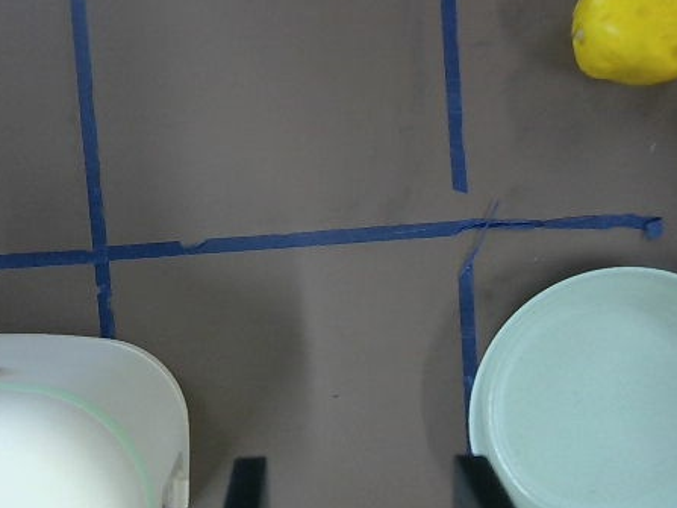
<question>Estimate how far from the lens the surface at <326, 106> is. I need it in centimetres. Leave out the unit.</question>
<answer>46.0</answer>
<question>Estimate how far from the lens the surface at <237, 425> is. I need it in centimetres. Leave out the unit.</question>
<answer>48.2</answer>
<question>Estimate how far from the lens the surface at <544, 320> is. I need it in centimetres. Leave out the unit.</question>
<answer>46.5</answer>
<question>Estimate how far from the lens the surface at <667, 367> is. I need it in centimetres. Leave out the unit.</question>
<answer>47.6</answer>
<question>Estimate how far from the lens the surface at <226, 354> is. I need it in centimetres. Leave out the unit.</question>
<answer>47.7</answer>
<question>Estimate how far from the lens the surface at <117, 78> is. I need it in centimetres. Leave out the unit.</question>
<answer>45.5</answer>
